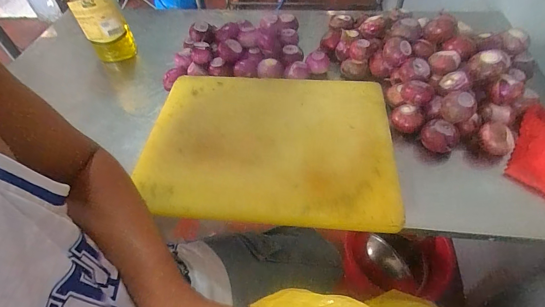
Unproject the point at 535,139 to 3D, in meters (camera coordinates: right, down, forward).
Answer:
(0.401, -0.022, 0.473)

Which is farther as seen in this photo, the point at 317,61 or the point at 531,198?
the point at 317,61

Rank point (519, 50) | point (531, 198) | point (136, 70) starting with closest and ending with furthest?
1. point (531, 198)
2. point (519, 50)
3. point (136, 70)

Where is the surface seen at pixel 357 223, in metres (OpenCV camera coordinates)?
(0.114, 0.094, 0.416)

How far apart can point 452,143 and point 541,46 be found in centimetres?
30.1

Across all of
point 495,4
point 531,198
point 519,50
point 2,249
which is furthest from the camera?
point 495,4

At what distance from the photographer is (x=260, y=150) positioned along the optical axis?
0.496 m

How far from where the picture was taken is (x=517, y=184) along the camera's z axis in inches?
18.33

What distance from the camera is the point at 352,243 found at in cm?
99.2

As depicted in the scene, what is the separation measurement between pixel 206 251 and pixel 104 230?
205 mm

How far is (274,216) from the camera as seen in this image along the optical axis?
42.4 cm

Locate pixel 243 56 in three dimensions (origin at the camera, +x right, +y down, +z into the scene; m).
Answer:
(-0.058, -0.192, 0.615)

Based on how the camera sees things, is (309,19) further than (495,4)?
No

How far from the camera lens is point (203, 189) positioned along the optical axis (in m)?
0.447

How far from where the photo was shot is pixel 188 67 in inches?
25.09

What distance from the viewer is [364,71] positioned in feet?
2.017

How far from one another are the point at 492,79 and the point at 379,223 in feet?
1.065

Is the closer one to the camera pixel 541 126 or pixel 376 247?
pixel 541 126

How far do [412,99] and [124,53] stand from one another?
615 millimetres

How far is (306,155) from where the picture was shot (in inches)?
19.04

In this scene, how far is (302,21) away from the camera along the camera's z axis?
77.5 centimetres

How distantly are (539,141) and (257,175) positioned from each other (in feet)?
1.412

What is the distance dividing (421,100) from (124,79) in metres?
0.661
